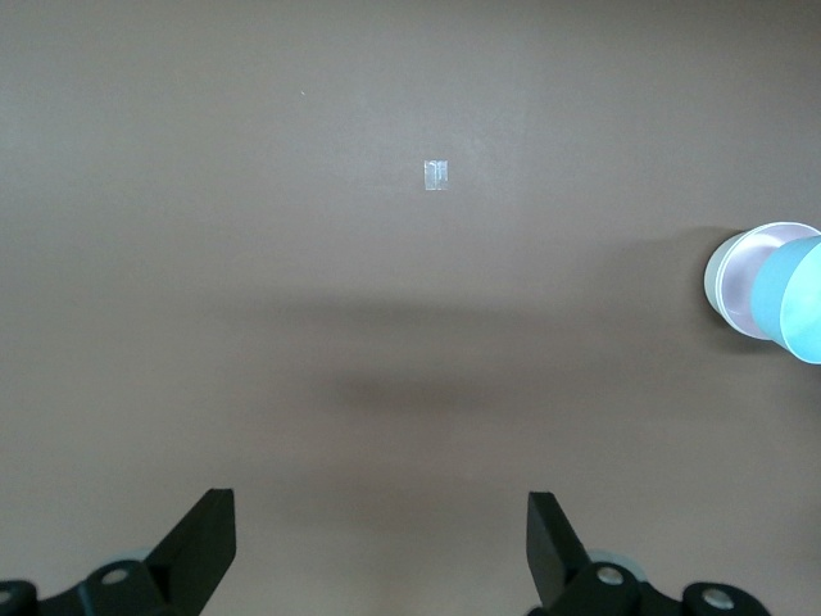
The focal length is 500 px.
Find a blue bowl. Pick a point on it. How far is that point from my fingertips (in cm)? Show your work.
Where the fingertips would meet: pixel (383, 501), depth ≈ 16.4 cm
Blue bowl: pixel (785, 300), depth ≈ 41.9 cm
Ahead = object depth − fingertip depth = 41.9 − 16.4 = 25.5 cm
Right of the fingertips ≈ 32.6 cm
Down from the fingertips ≈ -7.3 cm
Straight-line distance = √(ahead² + right² + down²) = √(25.5² + 32.6² + (-7.3)²) = 42.0 cm
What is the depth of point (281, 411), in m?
0.575
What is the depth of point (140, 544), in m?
0.617
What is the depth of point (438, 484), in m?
0.588
